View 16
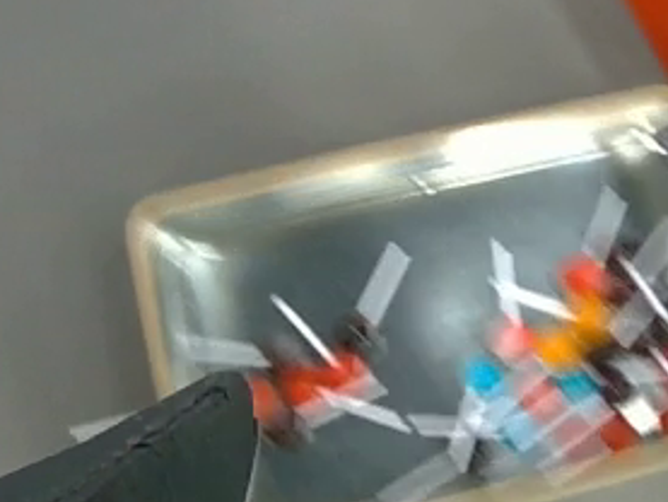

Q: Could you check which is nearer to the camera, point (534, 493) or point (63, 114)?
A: Point (534, 493)
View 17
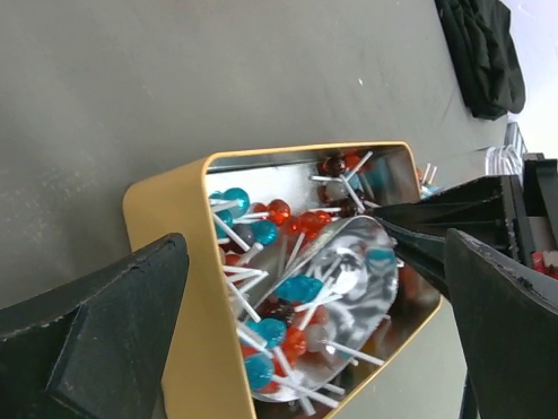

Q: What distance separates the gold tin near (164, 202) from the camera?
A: 16.9 cm
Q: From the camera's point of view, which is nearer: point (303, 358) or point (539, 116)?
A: Point (303, 358)
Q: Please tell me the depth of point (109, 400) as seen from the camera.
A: 10.0 cm
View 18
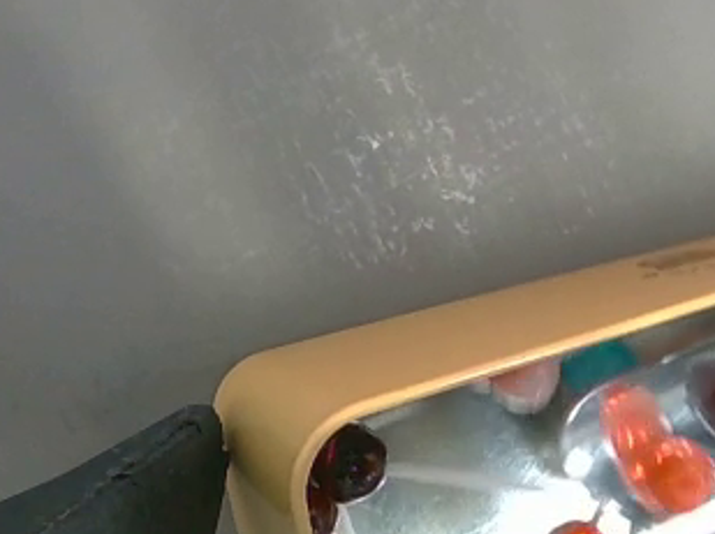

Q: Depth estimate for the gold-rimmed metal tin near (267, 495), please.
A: 13.7 cm
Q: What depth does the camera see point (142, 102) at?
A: 15.8 cm
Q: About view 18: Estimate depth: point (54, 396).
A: 15.7 cm
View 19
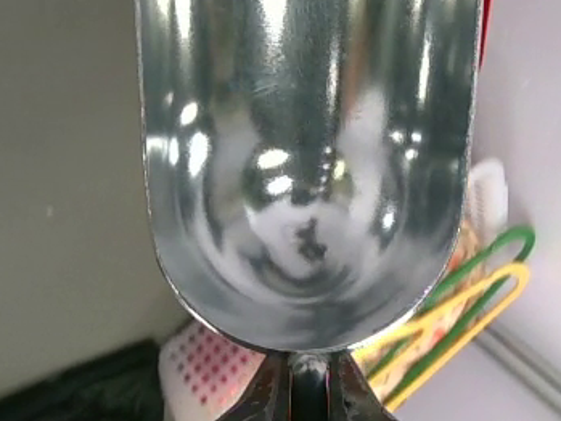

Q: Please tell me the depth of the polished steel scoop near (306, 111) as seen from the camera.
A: 12.4 cm
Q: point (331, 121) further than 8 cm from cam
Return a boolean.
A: True
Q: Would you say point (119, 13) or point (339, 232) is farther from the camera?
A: Point (119, 13)
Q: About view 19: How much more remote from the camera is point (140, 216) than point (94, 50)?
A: 8.8 cm
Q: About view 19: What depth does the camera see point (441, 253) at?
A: 12.6 cm
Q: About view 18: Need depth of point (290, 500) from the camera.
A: 12.5 cm
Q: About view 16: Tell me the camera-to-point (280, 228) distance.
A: 35.9 cm
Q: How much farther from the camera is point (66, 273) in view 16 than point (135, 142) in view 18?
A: 20.7 cm
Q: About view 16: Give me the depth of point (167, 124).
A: 37.1 cm
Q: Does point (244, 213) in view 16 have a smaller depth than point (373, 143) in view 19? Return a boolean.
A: False
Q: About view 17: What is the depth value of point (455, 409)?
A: 40.8 cm
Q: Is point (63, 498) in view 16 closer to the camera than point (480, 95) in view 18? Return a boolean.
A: True
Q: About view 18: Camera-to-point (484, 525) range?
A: 17.6 cm
